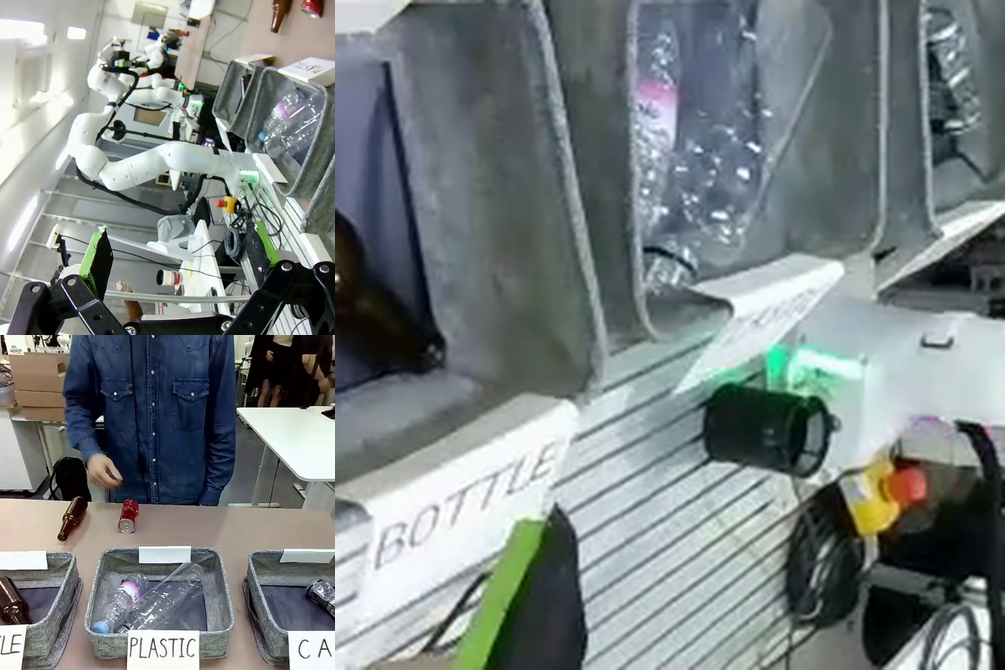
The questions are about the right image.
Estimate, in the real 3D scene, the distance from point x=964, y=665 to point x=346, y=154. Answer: 44.0 in.
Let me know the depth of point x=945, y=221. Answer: 37.4 in.
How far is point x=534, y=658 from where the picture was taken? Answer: 4.9 in.
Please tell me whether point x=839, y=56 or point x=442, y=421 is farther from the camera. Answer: Point x=839, y=56.
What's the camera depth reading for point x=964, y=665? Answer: 54.1 in.
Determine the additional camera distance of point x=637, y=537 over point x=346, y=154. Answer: 18.2 in.
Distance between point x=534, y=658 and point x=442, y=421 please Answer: 18.0 in.
